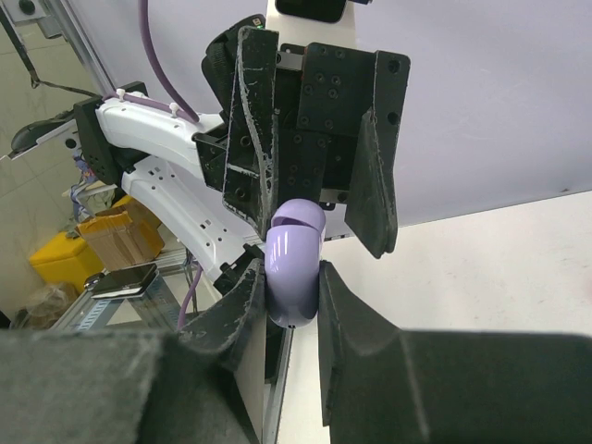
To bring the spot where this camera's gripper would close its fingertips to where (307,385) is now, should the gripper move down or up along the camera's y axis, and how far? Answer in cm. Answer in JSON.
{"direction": "down", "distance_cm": 19.5}

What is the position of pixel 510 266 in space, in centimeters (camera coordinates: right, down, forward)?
(32.3, 6.4, 54.2)

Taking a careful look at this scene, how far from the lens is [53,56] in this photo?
2275 millimetres

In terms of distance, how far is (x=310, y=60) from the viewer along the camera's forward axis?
20.6 cm

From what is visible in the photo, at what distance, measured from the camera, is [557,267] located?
20.18 inches

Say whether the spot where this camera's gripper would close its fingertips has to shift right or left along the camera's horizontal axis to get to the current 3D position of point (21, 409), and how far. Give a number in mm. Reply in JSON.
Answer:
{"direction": "left", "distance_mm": 22}

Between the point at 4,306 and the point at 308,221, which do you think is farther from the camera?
the point at 4,306

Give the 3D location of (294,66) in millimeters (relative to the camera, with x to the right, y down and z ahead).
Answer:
(-2, -94, 213)

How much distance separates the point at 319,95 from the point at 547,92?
625 millimetres

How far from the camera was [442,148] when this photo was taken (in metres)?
0.712

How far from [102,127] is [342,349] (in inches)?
18.74

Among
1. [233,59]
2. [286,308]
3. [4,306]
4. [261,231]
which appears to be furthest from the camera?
[4,306]

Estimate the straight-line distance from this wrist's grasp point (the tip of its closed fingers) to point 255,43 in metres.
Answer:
0.123

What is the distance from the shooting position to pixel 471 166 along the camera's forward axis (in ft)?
2.380

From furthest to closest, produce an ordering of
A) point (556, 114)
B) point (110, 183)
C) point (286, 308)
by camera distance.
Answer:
point (556, 114) → point (110, 183) → point (286, 308)

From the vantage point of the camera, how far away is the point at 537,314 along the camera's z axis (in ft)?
1.504

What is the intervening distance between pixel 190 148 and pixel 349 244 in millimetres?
427

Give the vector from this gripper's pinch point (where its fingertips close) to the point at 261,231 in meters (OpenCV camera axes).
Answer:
(-0.014, -0.015, 0.008)

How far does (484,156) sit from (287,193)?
2.058ft

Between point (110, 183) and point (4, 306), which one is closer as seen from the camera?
point (110, 183)

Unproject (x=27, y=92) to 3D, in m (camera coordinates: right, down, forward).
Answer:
(-1.812, -0.889, 2.390)

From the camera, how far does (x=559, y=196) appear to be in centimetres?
70.8

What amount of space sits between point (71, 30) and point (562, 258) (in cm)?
91.1

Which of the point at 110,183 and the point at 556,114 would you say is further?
the point at 556,114

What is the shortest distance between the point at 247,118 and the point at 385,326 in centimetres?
13.3

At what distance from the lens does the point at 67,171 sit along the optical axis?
9.116 ft

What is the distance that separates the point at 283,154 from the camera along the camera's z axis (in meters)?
0.219
